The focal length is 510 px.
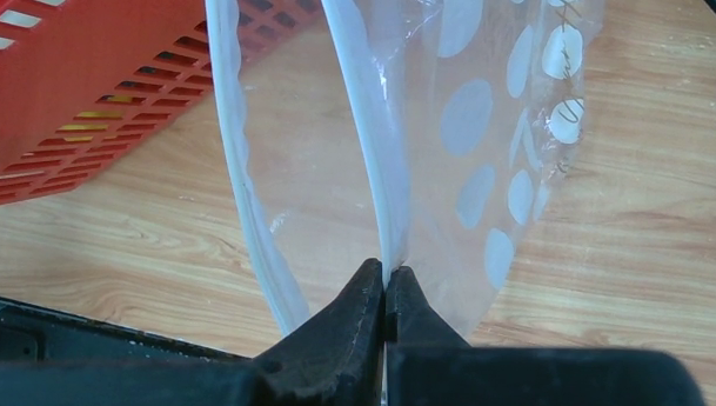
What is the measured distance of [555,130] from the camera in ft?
1.107

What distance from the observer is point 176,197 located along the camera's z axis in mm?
421

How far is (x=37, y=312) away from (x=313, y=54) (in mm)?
336

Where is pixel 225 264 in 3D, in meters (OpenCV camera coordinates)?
(-0.104, 0.049, 0.413)

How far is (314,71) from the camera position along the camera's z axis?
1.254 feet

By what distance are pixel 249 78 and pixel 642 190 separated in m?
0.297

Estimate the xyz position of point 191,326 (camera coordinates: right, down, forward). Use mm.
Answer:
(-135, 101, 426)

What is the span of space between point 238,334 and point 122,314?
106 millimetres

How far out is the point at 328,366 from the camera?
7.7 centimetres

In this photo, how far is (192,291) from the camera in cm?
42.3

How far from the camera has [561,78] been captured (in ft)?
1.060

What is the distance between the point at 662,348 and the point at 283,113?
321 millimetres

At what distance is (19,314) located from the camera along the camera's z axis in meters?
0.469

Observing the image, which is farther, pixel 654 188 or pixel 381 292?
pixel 654 188

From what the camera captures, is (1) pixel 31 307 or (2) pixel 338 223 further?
(1) pixel 31 307

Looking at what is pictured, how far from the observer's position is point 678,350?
0.323 metres

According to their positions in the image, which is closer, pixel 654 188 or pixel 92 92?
pixel 92 92

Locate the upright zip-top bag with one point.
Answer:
(479, 132)
